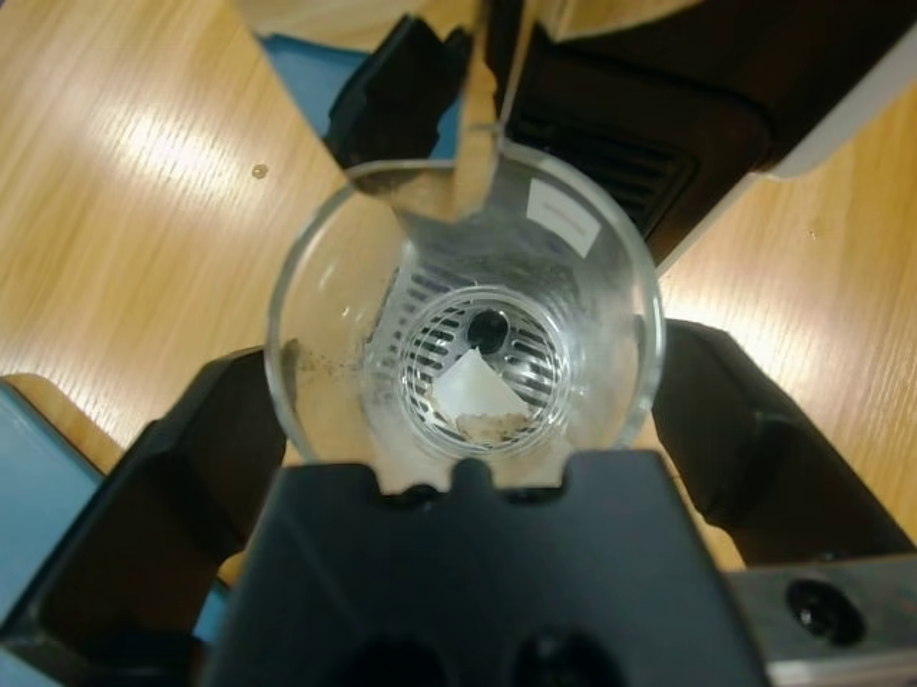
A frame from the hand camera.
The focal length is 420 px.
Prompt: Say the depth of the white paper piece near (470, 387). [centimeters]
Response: ~15.3 centimetres.

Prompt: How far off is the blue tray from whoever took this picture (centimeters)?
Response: ~19.6 centimetres.

